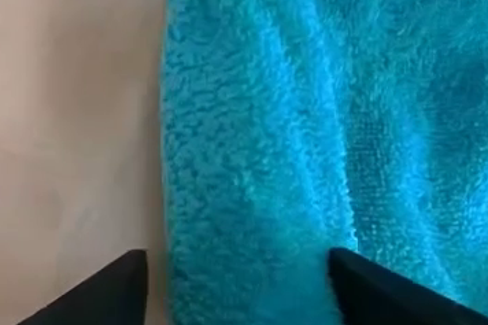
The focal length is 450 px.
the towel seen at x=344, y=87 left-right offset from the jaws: Right 38 millimetres
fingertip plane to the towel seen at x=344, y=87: 53 millimetres
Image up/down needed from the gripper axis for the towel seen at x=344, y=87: Up
